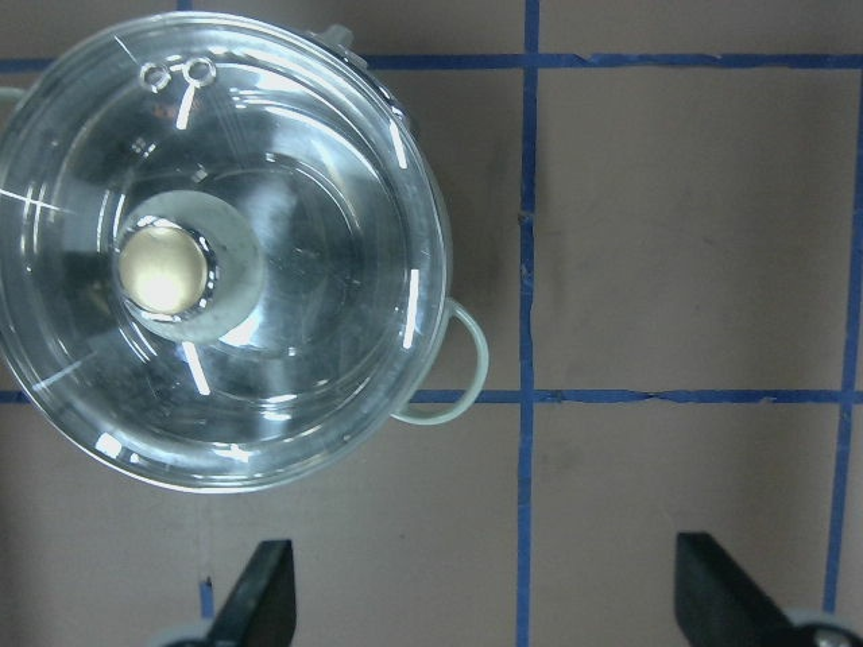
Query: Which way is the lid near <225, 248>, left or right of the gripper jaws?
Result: Confirmed: left.
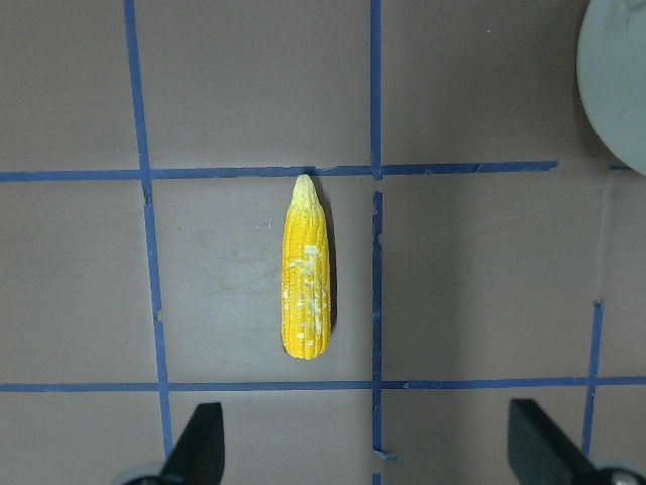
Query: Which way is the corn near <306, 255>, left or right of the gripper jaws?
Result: Confirmed: left.
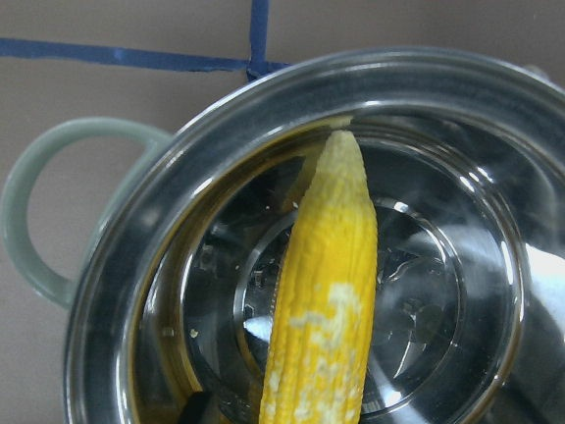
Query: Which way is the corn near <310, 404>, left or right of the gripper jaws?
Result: Confirmed: left.
